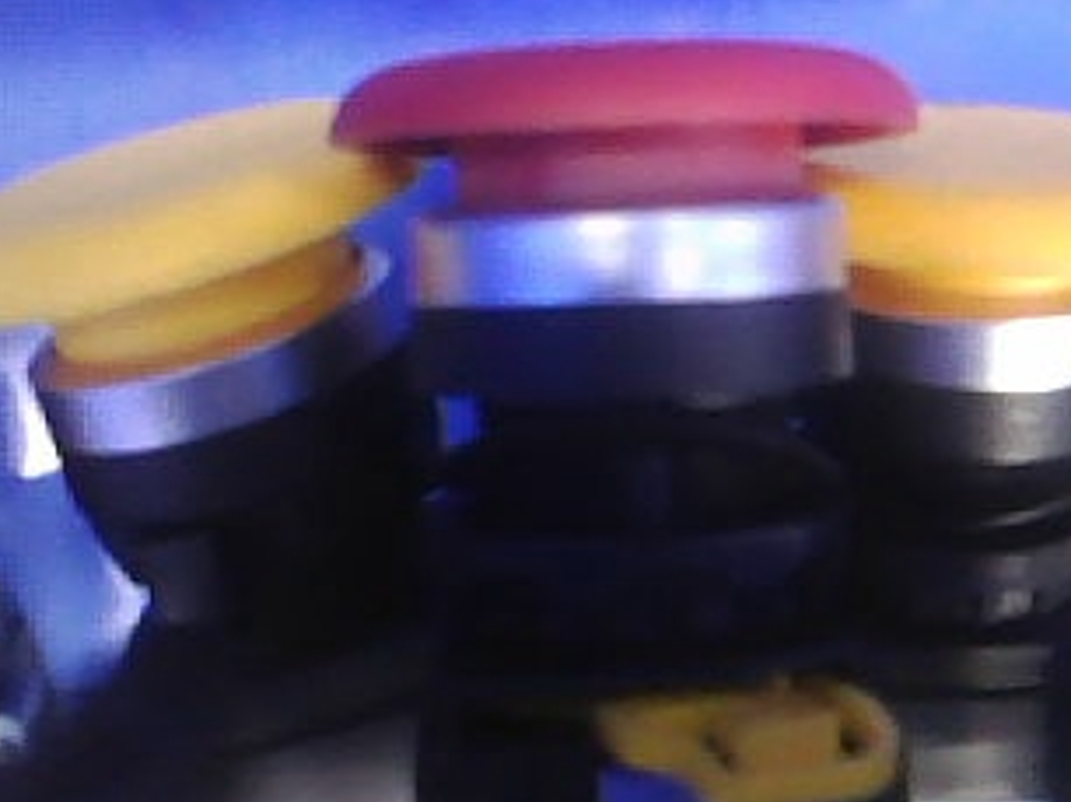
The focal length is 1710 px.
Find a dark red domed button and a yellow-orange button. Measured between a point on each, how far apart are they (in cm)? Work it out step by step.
Dark red domed button: pixel (551, 127), depth ≈ 9.9 cm
Yellow-orange button: pixel (176, 243), depth ≈ 11.8 cm
Offset across the image ≈ 2.7 cm
Depth offset = 11.8 - 9.9 = 1.9 cm
Distance = √(offset across the image² + depth offset²) = √(2.7² + 1.9²) = 3.3 cm
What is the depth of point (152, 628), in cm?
12.7
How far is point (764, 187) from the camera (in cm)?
10.3
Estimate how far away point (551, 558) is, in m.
0.101
